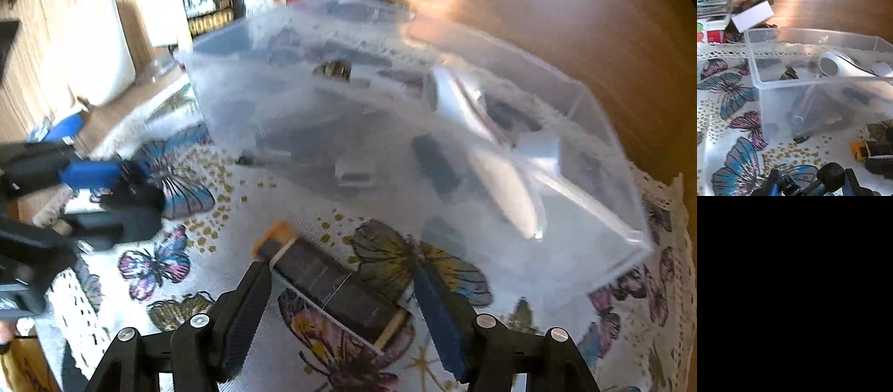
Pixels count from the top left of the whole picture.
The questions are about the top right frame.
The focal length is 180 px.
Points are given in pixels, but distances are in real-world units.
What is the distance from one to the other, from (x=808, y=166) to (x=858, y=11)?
41.4 cm

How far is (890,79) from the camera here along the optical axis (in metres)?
0.163

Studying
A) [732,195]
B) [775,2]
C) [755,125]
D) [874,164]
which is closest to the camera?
[732,195]

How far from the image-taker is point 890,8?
15.98 inches

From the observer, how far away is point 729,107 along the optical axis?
20.5cm

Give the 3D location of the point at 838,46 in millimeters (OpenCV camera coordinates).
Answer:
(78, -98, 312)

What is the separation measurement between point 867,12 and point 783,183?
0.464m

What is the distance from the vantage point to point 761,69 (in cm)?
28.9

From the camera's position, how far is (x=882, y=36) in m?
0.464

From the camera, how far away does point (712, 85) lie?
23.0 centimetres

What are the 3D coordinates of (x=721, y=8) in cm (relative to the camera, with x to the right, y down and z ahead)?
(-11.5, -14.4, 23.0)

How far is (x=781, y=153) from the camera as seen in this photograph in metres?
0.161

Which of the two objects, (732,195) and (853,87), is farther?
(853,87)

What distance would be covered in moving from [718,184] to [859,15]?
18.54 inches

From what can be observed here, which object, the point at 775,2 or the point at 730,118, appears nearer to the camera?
the point at 730,118

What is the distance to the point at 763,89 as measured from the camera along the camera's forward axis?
0.127m

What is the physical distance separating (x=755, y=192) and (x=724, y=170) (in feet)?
0.227
